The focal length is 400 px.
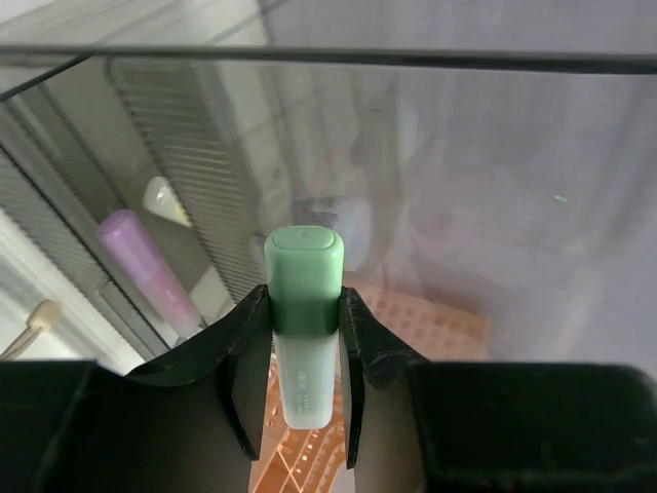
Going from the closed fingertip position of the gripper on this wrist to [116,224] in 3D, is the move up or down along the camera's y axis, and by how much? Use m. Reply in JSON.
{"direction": "up", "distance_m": 0.031}

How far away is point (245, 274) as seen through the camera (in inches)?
9.79

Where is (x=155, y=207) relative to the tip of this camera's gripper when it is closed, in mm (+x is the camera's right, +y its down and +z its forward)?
(-99, -43, 104)

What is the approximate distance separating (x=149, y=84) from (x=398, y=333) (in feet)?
1.522

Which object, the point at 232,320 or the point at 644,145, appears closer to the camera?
the point at 232,320

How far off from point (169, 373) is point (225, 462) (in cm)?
2.1

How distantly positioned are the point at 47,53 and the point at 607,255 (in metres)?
0.503

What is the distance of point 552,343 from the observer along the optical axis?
55.8cm

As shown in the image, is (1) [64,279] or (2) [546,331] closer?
(1) [64,279]

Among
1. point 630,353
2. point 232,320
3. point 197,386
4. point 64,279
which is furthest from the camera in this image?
point 630,353

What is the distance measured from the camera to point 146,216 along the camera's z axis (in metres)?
0.256

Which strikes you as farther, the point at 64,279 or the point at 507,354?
the point at 507,354

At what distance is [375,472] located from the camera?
6.2cm

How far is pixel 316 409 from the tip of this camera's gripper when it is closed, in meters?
0.058

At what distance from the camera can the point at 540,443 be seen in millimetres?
30

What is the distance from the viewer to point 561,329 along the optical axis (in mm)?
533

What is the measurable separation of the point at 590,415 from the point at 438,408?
0.012 m

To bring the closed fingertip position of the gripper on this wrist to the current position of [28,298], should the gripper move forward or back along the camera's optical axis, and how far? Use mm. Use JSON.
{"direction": "forward", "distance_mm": 113}

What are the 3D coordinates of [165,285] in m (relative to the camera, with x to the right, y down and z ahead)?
(-0.102, 0.023, 0.266)

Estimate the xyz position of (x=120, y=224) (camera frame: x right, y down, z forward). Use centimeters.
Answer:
(-11.4, -1.5, 22.8)

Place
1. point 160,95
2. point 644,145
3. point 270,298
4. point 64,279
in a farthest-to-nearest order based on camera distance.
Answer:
point 644,145 > point 64,279 > point 160,95 > point 270,298

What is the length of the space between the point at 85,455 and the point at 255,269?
7.92 inches

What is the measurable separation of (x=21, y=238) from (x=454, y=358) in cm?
47.5

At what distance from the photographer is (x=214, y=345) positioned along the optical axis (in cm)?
8.9

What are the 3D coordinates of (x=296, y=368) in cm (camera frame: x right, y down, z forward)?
(-0.9, 4.5, 15.5)

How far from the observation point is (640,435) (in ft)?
0.099

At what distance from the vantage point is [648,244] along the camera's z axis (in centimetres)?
40.0
